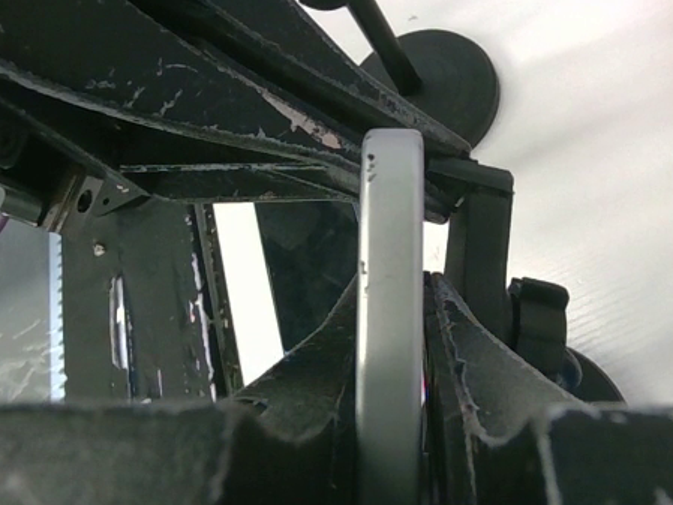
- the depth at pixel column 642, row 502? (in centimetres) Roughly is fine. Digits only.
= 3
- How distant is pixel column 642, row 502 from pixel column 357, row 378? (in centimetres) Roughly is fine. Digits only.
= 6
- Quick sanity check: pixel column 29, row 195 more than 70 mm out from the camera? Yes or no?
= yes
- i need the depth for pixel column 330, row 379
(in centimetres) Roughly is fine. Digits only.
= 9
